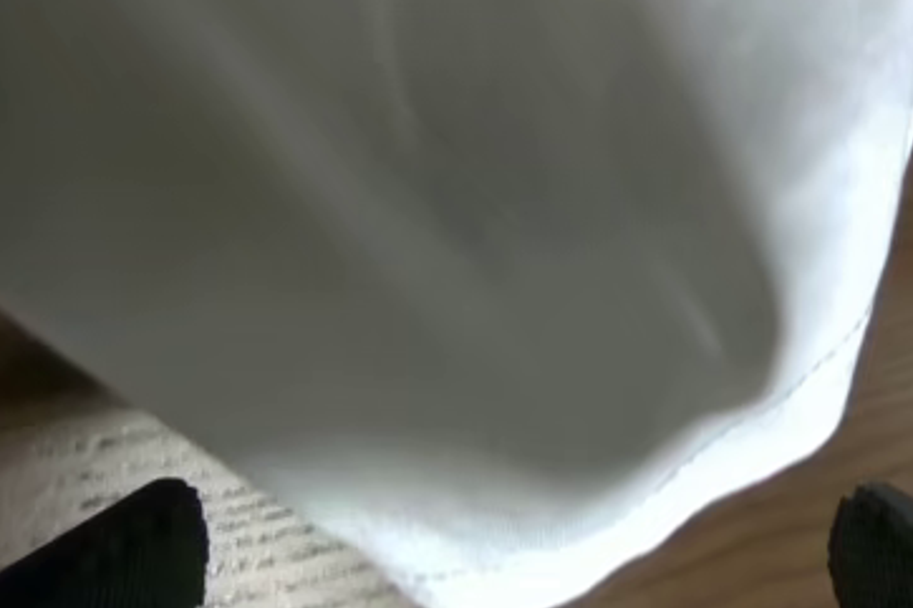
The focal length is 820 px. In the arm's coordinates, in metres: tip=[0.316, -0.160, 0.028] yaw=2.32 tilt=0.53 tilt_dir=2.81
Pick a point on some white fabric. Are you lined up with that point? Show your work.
White fabric: at (387, 92)
Where the gripper would land: (483, 488)
Gap right in the picture ≈ -0.005 m
Gap up in the picture ≈ 0.048 m
Picture right, in the arm's axes = (cos(yaw), sin(yaw)) = (cos(2.32), sin(2.32)) = (-0.681, 0.732)
Picture up, in the arm's axes = (-sin(yaw), cos(yaw)) = (-0.732, -0.681)
Move = gap right × picture right + gap up × picture up = -0.005 × (-0.681, 0.732) + 0.048 × (-0.732, -0.681) = (-0.032, -0.036) m
New position = tip + move = (0.316, -0.160) + (-0.032, -0.036) = (0.284, -0.196) m
Distance to move = √((-0.032)² + (-0.036)²) = 0.048 m
Lined up (within 0.02 m)? 0.048 ≥ 0.02, so no
